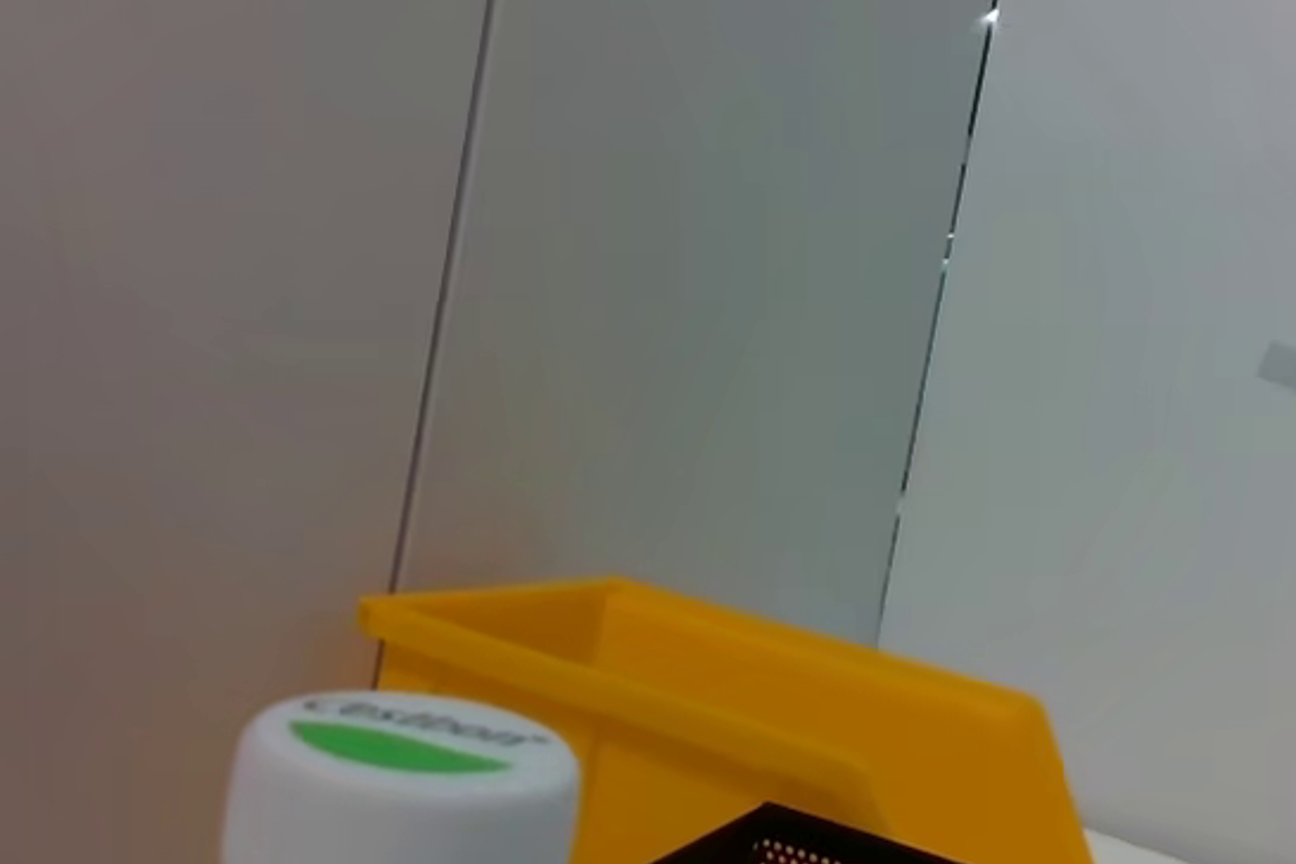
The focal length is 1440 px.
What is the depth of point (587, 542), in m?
0.602
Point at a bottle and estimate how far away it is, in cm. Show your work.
Location: (397, 831)
Opposite edges: (224, 837), (570, 837)
Apparent size = 570 − 224 = 346 px
True size ≈ 3.1 cm
Distance = focal length × true size / apparent size = 1440 × 3.1 / 346 = 12.9 cm
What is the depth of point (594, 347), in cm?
58.6
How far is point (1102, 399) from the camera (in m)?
0.810
